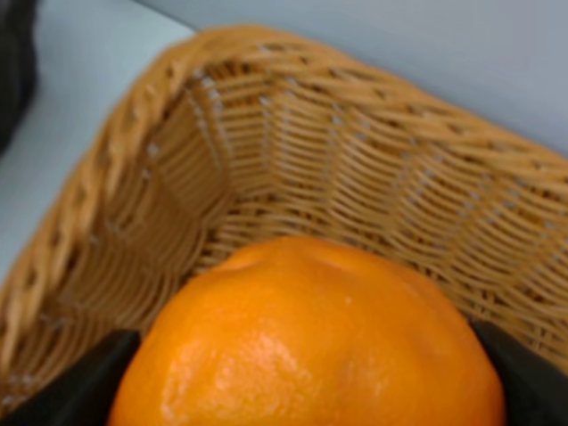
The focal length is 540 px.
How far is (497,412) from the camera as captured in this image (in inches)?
3.67

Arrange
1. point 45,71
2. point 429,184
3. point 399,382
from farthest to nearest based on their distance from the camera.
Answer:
1. point 45,71
2. point 429,184
3. point 399,382

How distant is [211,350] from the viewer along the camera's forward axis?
0.266 ft

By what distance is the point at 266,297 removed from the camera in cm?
8.4

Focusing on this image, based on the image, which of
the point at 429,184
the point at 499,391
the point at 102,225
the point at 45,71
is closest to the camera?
the point at 499,391

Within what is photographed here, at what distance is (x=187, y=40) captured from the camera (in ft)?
0.53

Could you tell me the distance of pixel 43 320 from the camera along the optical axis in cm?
13.9

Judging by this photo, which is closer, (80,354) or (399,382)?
(399,382)

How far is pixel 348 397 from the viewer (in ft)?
0.25

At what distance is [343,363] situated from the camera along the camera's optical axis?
0.08 meters

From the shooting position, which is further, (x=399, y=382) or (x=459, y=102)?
(x=459, y=102)

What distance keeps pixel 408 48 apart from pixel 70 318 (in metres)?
0.14

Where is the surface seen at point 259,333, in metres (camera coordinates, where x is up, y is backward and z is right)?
(-0.018, -0.080, -0.004)

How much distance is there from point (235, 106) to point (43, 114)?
0.307 ft

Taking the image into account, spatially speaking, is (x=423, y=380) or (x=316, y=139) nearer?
(x=423, y=380)

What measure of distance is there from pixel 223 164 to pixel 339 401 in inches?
4.68

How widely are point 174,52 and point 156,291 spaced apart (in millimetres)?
77

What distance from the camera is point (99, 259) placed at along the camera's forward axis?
15.0 cm

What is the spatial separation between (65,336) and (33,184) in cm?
8.5

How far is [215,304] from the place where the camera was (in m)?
0.09

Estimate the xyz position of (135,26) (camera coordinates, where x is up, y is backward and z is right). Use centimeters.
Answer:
(8.0, -23.1, -6.3)

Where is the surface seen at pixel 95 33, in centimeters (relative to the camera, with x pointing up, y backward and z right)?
(7.6, -22.9, -7.9)

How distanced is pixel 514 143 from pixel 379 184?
44 mm
